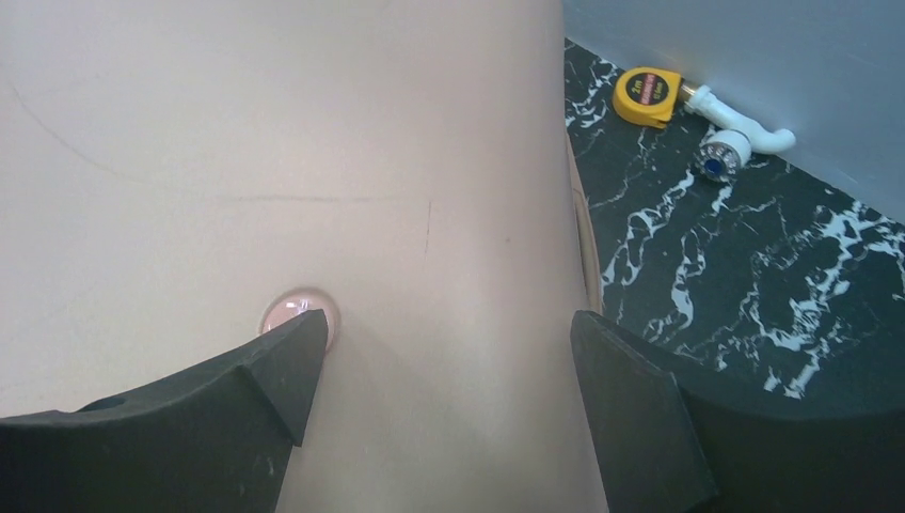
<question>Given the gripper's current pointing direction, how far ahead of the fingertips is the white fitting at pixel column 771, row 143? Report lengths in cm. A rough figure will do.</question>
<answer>26 cm</answer>
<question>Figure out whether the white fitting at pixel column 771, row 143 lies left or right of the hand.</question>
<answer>right</answer>
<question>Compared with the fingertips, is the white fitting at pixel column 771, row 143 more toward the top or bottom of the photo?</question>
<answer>top</answer>
